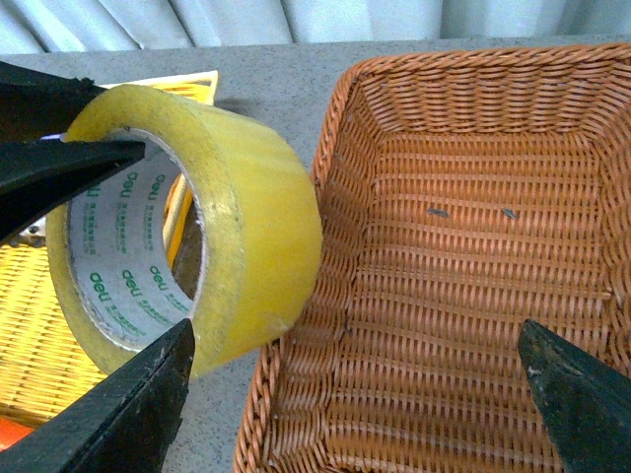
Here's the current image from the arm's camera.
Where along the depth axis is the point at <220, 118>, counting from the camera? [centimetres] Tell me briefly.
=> Depth: 13.6 cm.
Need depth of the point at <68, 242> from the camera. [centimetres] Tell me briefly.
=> It's about 16.4 cm away.
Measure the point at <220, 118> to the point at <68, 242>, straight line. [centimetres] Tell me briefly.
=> My estimate is 8.8 cm.
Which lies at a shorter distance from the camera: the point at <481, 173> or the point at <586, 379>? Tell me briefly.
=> The closer one is the point at <586, 379>.
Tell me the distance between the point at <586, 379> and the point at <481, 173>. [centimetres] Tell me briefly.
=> About 26.4 cm, straight-line.
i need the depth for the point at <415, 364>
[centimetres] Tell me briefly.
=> Roughly 26.2 cm from the viewpoint.
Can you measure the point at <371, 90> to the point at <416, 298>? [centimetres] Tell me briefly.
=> I get 17.7 cm.
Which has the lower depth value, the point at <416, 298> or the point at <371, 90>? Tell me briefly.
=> The point at <416, 298> is nearer.
